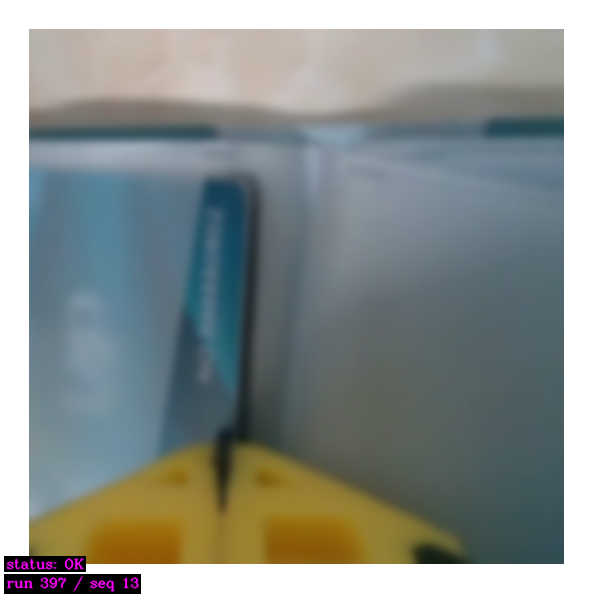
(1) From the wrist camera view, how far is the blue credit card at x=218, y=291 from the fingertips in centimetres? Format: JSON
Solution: {"value_cm": 2.9}
